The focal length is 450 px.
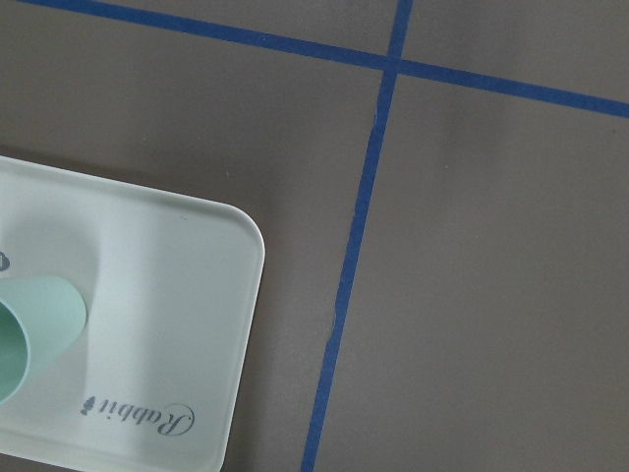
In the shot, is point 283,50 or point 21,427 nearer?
point 283,50

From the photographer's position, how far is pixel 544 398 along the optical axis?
0.344 m

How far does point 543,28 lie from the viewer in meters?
0.318

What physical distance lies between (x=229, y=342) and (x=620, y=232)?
0.300 m

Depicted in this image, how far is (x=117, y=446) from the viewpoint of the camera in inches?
13.92

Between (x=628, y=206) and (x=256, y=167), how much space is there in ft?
0.893

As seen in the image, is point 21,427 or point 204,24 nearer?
point 204,24

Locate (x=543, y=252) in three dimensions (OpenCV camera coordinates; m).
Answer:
(0.168, 0.013, 0.333)

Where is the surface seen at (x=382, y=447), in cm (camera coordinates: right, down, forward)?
(5.3, 16.5, 35.1)

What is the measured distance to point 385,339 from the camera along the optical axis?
0.343m

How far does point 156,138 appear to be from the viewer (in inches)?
13.11

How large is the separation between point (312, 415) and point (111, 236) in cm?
20.4

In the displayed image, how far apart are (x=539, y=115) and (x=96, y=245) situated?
33.7 centimetres

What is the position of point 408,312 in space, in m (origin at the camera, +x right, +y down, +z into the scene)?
(0.070, 0.058, 0.340)

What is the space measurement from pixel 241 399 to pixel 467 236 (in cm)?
21.1

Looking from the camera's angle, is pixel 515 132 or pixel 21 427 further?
pixel 21 427

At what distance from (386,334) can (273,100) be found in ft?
0.631

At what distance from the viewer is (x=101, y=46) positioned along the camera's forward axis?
0.328m

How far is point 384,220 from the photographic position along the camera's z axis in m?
0.334

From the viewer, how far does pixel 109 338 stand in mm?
346

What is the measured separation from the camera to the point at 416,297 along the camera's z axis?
1.112 feet
